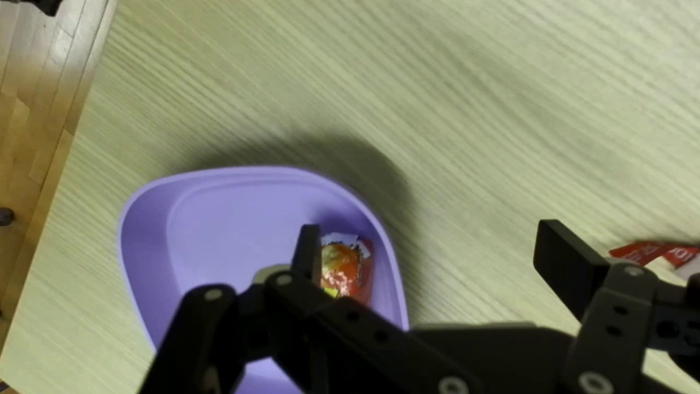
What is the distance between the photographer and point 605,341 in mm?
79

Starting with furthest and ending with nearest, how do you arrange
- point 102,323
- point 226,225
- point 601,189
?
point 102,323 → point 226,225 → point 601,189

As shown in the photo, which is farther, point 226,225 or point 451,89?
point 226,225

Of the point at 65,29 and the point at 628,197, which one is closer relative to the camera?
the point at 628,197

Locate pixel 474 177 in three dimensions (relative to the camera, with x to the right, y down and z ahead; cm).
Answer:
(6.4, -0.8, 21.1)

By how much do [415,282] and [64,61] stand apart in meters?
1.334

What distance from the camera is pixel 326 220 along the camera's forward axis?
0.241m

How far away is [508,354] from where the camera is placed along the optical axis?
85 millimetres

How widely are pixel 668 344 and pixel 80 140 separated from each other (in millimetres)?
325

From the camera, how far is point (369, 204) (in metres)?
0.232

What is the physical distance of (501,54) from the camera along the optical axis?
0.187 m

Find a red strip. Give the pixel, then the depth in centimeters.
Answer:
(645,252), 19.4 centimeters

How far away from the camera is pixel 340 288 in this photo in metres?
0.209

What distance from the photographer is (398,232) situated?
23.4cm

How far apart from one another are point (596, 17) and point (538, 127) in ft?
0.168

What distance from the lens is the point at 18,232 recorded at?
4.799 feet

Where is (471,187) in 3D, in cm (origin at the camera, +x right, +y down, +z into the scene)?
(6.3, -0.2, 21.3)
